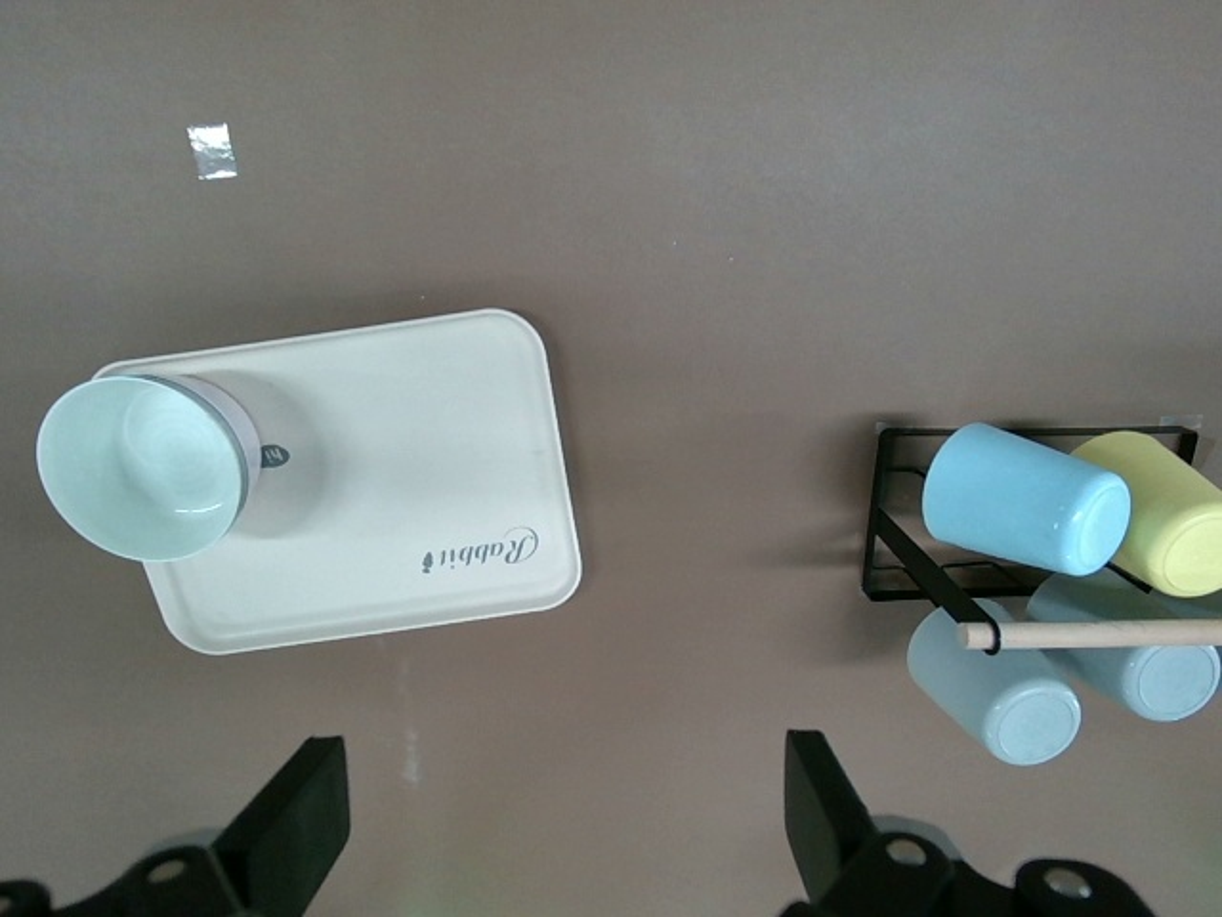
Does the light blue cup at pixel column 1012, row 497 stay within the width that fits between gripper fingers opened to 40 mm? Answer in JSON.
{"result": false}
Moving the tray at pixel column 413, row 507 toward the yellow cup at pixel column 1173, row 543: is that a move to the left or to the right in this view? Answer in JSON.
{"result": "right"}
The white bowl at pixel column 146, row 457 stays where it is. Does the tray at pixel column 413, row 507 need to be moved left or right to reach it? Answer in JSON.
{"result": "left"}
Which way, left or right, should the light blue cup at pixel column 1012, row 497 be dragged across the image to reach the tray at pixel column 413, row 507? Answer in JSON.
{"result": "left"}
